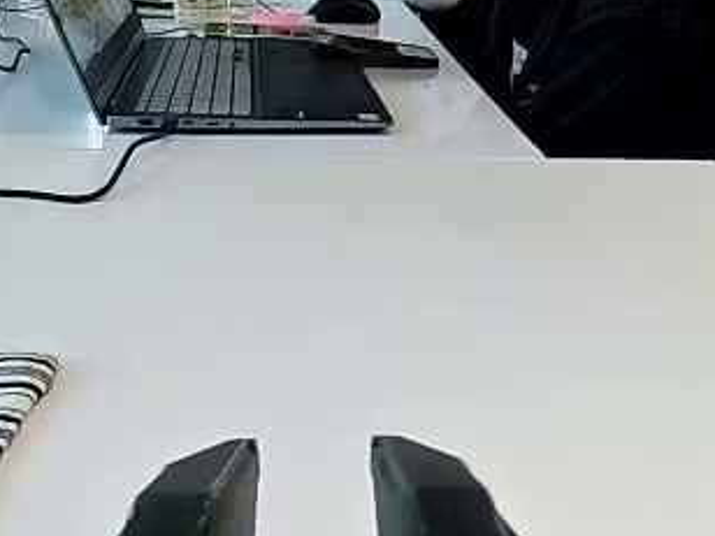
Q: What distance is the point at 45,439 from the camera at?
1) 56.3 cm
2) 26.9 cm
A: 2)
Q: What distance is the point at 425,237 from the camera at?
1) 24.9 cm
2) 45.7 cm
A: 2)
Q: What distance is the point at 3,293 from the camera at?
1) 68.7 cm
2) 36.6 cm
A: 2)
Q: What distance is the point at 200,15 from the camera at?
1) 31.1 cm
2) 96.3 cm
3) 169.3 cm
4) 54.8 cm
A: 2)
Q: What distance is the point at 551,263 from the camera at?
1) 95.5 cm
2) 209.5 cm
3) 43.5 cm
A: 3)
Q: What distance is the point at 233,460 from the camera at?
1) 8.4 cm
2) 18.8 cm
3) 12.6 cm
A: 1)
